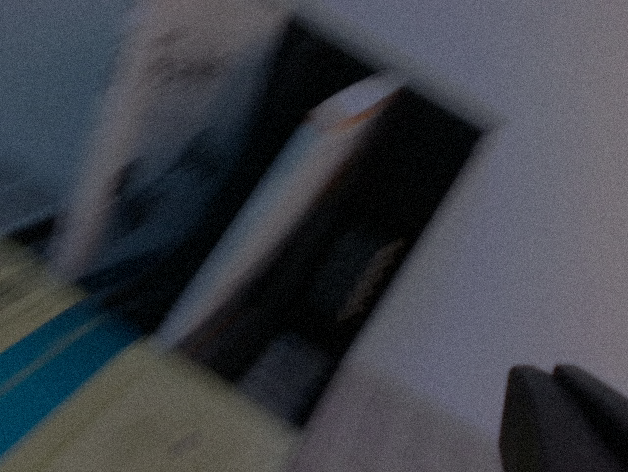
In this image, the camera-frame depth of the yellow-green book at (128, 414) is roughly 305 mm.
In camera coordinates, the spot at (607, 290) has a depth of 590 mm.
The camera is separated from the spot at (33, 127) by 659 mm.
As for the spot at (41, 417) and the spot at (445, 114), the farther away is the spot at (445, 114).
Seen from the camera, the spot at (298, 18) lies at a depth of 530 mm.
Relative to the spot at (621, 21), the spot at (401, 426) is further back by 100 mm.
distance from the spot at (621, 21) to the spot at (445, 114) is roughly 162 mm
